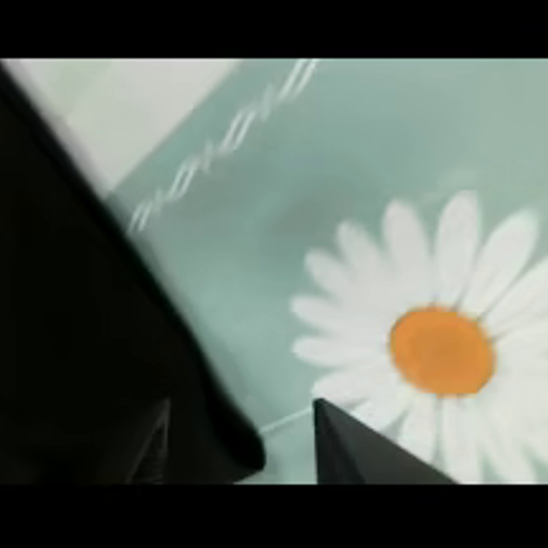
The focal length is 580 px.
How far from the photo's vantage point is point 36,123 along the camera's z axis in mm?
285

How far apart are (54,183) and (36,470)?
0.167m

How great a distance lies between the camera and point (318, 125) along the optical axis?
223 mm

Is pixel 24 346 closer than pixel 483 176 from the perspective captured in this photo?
No

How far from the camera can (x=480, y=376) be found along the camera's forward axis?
0.222 m

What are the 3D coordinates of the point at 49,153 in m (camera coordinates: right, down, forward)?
(-0.112, -0.060, 0.287)

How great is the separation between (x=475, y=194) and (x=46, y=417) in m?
0.254

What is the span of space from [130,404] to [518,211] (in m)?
0.213

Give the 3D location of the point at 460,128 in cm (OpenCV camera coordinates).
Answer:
(6.2, -4.8, 20.1)

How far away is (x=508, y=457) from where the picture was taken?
0.747 ft

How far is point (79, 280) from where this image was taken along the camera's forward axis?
297 mm

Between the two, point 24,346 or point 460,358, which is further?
point 24,346

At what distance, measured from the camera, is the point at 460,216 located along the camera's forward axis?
208 millimetres

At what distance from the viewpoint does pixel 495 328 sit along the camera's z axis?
214mm

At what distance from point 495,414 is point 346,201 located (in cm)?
9.9

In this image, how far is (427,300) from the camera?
0.222 meters

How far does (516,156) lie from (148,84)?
0.493ft

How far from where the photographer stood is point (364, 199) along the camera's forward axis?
222mm

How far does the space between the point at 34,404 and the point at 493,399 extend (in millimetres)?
240

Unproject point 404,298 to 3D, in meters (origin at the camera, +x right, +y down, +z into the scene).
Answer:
(0.050, 0.009, 0.226)

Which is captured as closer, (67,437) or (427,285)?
(427,285)
